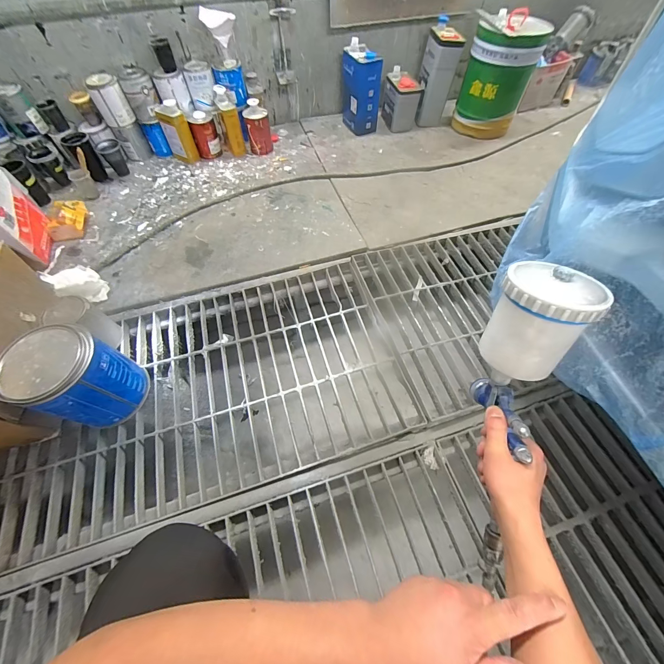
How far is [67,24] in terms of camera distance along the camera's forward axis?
1040 mm

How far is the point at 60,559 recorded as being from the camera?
0.59m

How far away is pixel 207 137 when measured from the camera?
1235 millimetres

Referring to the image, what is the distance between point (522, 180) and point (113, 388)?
5.153ft

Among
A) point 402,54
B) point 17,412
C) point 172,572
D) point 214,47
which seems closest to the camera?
point 172,572

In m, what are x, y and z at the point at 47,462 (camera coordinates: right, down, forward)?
(-0.647, 0.296, 0.686)

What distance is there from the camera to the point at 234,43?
1.16 meters

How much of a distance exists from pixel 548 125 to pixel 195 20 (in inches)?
63.33

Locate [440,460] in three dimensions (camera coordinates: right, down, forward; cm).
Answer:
(24.2, 28.8, 67.2)

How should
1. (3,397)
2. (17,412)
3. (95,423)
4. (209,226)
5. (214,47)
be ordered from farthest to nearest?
1. (214,47)
2. (209,226)
3. (95,423)
4. (17,412)
5. (3,397)

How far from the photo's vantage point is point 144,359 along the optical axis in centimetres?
80.4

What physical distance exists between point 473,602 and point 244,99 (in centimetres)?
164.1

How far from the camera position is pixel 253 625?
25.2cm

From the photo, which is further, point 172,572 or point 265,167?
point 265,167

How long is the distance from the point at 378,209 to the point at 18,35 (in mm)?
1367

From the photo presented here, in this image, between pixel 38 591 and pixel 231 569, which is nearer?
pixel 231 569

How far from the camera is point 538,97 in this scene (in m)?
1.54

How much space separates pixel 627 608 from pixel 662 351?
527 mm

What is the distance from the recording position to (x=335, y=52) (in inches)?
51.20

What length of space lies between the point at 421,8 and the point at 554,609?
190.8 cm

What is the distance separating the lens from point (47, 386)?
0.54 m

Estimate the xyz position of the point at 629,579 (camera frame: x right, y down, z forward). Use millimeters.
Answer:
(563, 468, 570)

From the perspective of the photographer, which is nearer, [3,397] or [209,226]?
[3,397]
